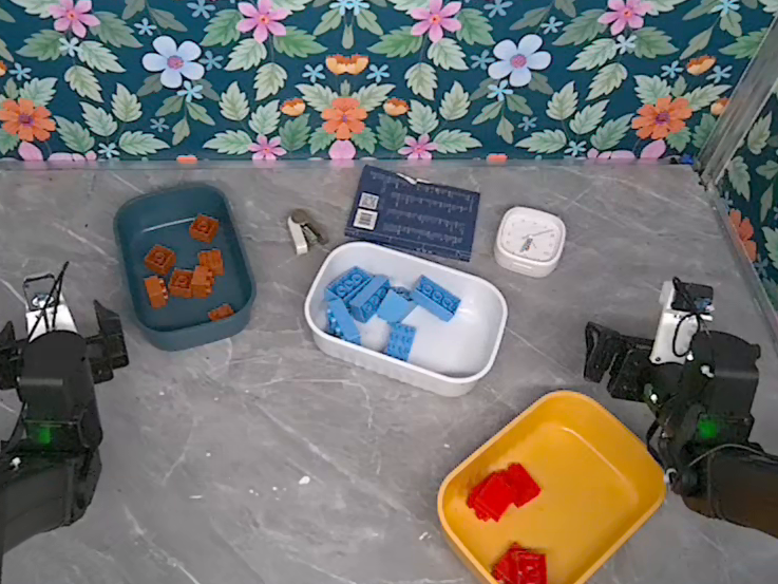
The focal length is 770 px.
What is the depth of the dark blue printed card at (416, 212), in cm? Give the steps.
True size ~ 18.7 cm
Endpoints: (353, 199), (478, 225)
Size in the image = sqrt((478 - 353)**2 + (225 - 199)**2) = 128 px
Depth = focal length * true size / size in the image = 770 * 18.7 / 128 = 112.5 cm
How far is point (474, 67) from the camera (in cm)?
112.4
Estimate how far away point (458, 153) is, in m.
1.247
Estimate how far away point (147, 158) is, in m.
1.247
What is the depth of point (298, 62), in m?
1.117
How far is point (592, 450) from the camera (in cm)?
92.0
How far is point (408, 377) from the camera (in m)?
0.953
